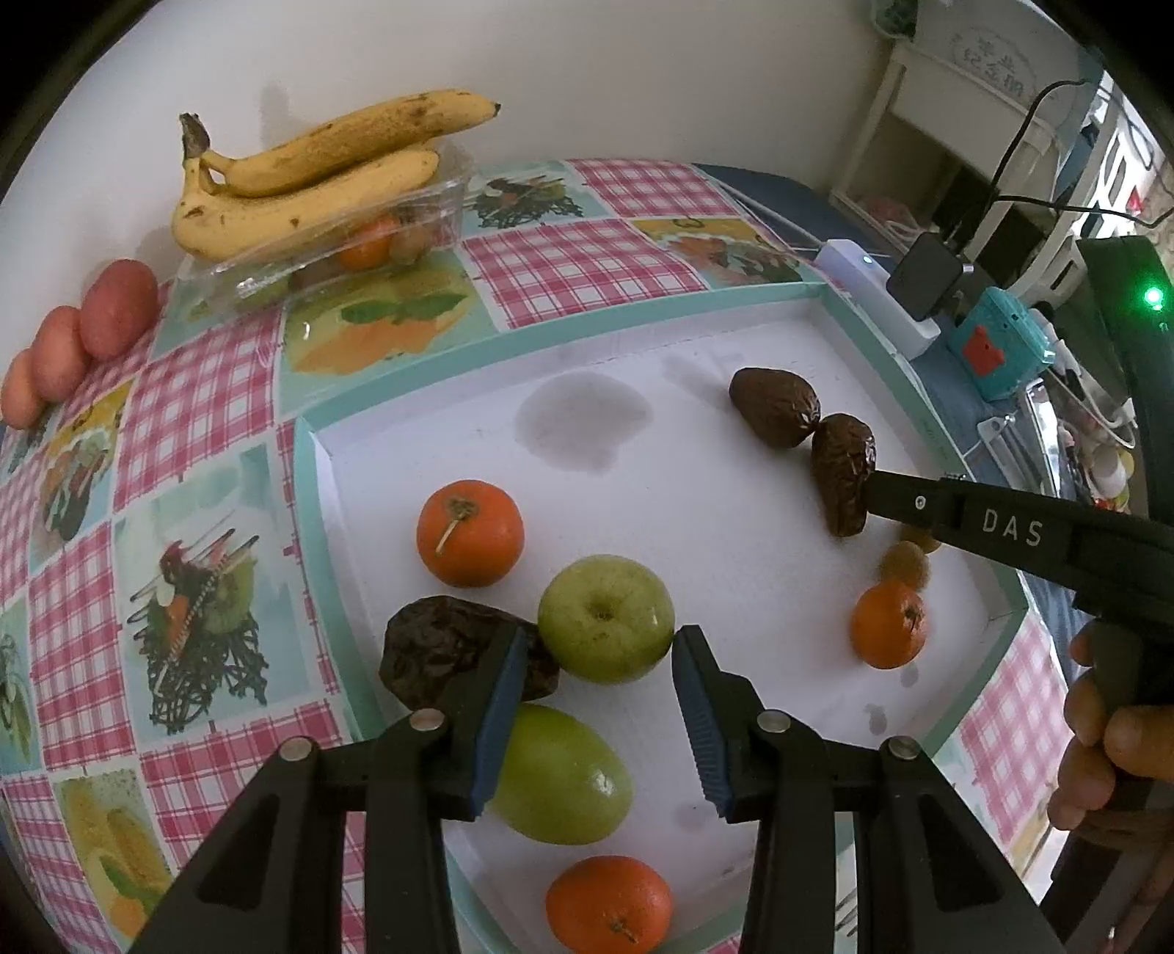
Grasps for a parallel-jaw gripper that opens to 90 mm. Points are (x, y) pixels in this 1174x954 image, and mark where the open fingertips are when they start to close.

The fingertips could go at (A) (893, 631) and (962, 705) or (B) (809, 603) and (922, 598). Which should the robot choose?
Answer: B

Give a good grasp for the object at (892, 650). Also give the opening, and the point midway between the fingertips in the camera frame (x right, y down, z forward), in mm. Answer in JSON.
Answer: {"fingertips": [[823, 588], [909, 686]], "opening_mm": 66, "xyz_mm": [116, 52, 160]}

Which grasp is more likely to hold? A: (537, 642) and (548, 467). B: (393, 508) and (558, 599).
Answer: B

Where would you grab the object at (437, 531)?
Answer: [[398, 573], [547, 517]]

